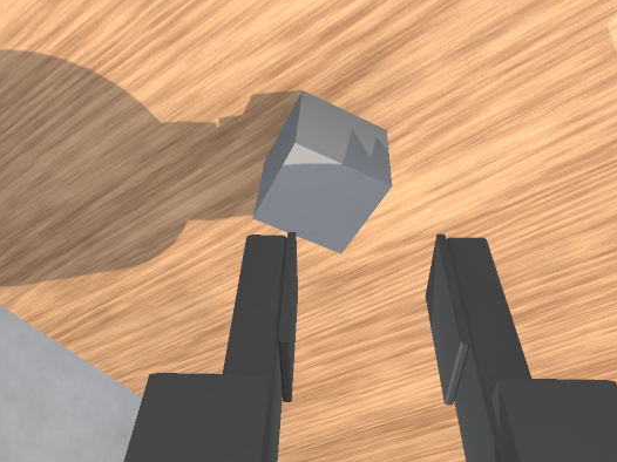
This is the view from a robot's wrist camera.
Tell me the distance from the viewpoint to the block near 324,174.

About 15.4cm.

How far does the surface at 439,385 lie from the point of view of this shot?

Estimated at 27.1cm.

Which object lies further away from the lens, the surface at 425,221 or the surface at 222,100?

The surface at 425,221 is further away.

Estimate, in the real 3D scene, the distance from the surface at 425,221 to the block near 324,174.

About 6.3cm.

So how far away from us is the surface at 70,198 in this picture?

20.5cm, roughly.

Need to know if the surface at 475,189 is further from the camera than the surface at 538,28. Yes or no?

Yes.

